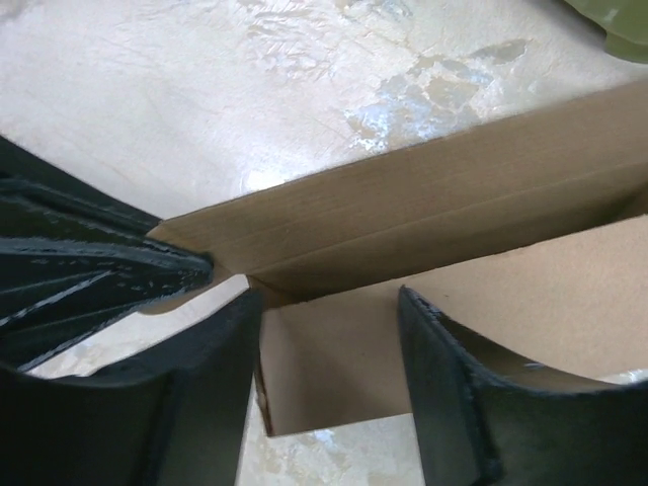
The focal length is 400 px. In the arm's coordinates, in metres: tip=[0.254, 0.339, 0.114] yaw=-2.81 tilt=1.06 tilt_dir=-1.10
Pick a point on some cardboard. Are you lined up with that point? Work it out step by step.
Cardboard: at (518, 181)
Spot straight below the gripper: (332, 297)
Offset right in the picture: about 0.070 m
Offset up in the picture: about 0.040 m
Picture right, in the arm's axes = (cos(yaw), sin(yaw)) = (cos(-2.81), sin(-2.81)) = (-0.946, -0.326)
Picture up, in the arm's axes = (-sin(yaw), cos(yaw)) = (0.326, -0.946)
Move = offset right * picture right + offset up * picture up = 0.070 * (-0.946, -0.326) + 0.040 * (0.326, -0.946) = (-0.053, -0.061) m
Goal = tip + move = (0.254, 0.339) + (-0.053, -0.061) = (0.201, 0.278) m
Length of the move = sqrt((-0.053)^2 + (-0.061)^2) = 0.081 m
Lined up (within 0.02 m)? 0.081 >= 0.02, so no
